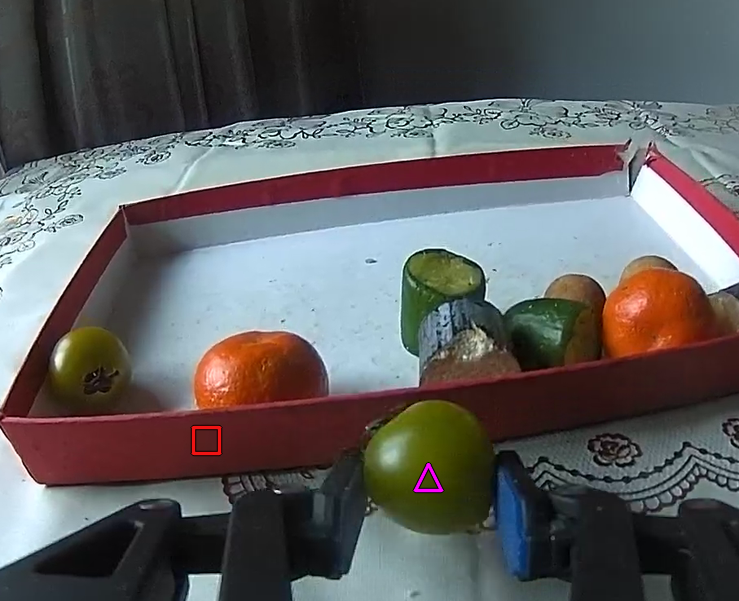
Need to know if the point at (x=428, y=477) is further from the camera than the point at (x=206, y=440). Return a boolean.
false
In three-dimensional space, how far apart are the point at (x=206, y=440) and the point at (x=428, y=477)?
That's roughly 8.2 cm.
